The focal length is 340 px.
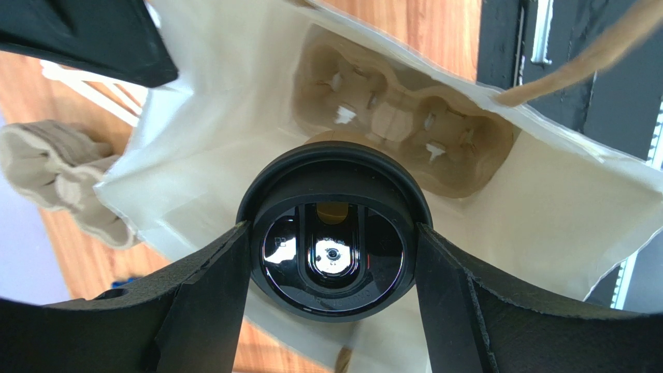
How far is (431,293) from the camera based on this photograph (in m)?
0.12

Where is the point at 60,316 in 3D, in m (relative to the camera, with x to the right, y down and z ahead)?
(-0.036, 0.016, 0.043)

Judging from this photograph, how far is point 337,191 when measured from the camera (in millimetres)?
124

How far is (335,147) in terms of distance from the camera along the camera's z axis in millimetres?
137

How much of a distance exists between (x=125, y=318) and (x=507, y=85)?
36.8cm

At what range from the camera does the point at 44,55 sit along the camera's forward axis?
0.332 feet

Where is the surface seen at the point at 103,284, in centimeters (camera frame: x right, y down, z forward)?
(-42.6, 17.3, 60.8)

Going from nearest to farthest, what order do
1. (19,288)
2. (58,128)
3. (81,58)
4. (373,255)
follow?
(81,58) → (373,255) → (58,128) → (19,288)

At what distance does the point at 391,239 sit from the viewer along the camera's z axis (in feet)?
0.45

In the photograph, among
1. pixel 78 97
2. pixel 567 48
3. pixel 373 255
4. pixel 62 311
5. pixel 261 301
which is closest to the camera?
pixel 62 311

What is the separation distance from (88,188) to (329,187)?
43.6 centimetres

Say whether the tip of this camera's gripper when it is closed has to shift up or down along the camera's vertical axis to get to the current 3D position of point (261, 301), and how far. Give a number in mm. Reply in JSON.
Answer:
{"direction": "down", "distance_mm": 35}

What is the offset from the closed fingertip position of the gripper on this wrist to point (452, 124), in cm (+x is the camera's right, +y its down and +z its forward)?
(11.9, -8.6, 19.2)

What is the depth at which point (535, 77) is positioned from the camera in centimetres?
32.0

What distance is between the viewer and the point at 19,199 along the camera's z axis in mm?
563

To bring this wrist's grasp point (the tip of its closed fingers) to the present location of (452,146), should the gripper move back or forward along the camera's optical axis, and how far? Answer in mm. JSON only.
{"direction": "forward", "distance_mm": 197}

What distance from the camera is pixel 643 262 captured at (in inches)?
13.60

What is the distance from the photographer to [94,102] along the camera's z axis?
478 millimetres

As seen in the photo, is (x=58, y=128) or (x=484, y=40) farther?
(x=58, y=128)

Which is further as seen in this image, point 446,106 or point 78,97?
point 78,97

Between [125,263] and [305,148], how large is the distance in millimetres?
576

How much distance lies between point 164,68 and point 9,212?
0.64 metres

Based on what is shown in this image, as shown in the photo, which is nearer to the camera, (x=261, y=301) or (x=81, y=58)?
(x=81, y=58)

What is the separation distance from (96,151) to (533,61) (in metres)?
0.54

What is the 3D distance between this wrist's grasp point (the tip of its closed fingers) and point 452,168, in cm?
23.4

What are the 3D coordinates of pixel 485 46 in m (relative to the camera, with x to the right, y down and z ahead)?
(0.146, -0.141, 0.328)

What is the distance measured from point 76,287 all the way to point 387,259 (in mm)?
732
